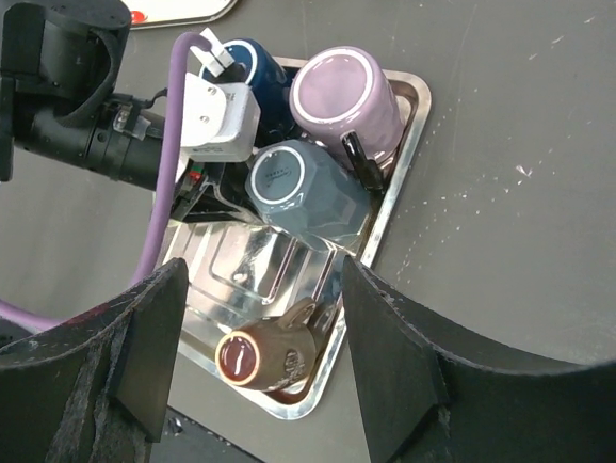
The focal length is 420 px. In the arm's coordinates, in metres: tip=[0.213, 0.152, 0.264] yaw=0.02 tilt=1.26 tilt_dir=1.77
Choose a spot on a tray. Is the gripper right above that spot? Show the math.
Tray: pixel (249, 271)
Where the gripper would land: (405, 322)
Gap right in the image ≈ -0.156 m
Gap up in the image ≈ 0.058 m
Image right, in the arm's axes = (cos(yaw), sin(yaw)) = (cos(0.02), sin(0.02)) = (1.000, 0.020)
Image up, in the arm's axes = (-sin(yaw), cos(yaw)) = (-0.020, 1.000)
Move = gap right * image right + gap up * image up = -0.156 * (1.000, 0.020) + 0.058 * (-0.020, 1.000) = (-0.157, 0.055) m
Goal = tip + move = (0.213, 0.152) + (-0.157, 0.055) = (0.056, 0.207) m
Distance to move = sqrt((-0.157)^2 + 0.055^2) = 0.166 m
Lined up (within 0.02 m)? 0.166 >= 0.02, so no
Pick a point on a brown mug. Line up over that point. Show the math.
Brown mug: pixel (266, 355)
Where the gripper would land: (405, 322)
Gap right in the image ≈ -0.094 m
Gap up in the image ≈ -0.028 m
Image right, in the arm's axes = (cos(yaw), sin(yaw)) = (cos(0.02), sin(0.02)) = (1.000, 0.020)
Image up, in the arm's axes = (-sin(yaw), cos(yaw)) = (-0.020, 1.000)
Move = gap right * image right + gap up * image up = -0.094 * (1.000, 0.020) + (-0.028) * (-0.020, 1.000) = (-0.093, -0.030) m
Goal = tip + move = (0.213, 0.152) + (-0.093, -0.030) = (0.120, 0.122) m
Distance to move = sqrt((-0.093)^2 + (-0.030)^2) = 0.098 m
Lined up to begin with (within 0.02 m)? 0.098 >= 0.02, so no
